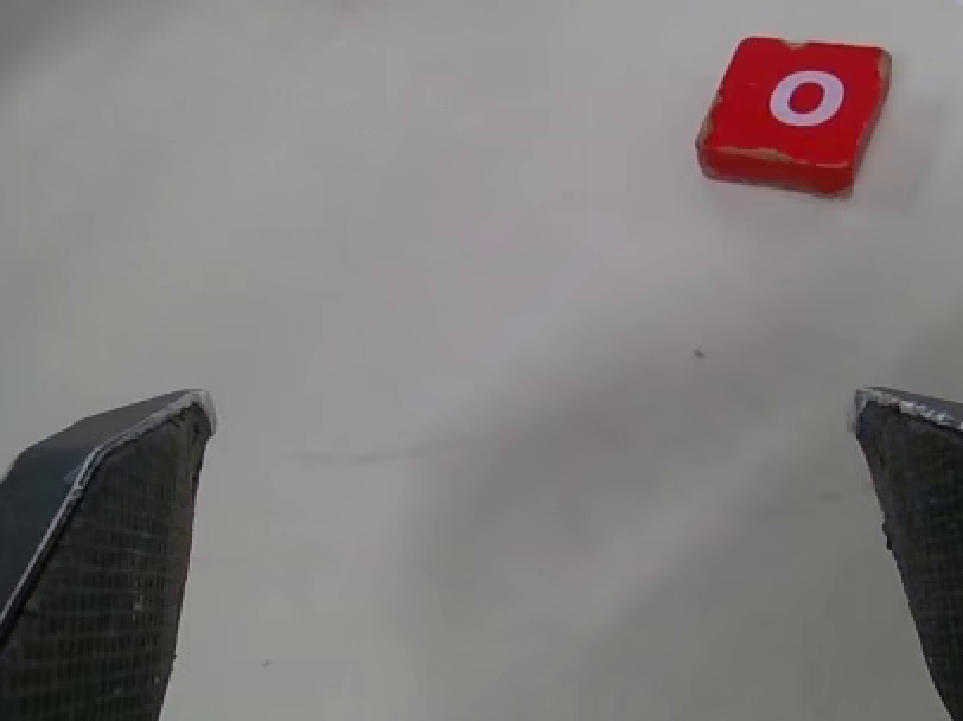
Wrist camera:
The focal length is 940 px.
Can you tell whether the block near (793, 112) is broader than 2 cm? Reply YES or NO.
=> YES
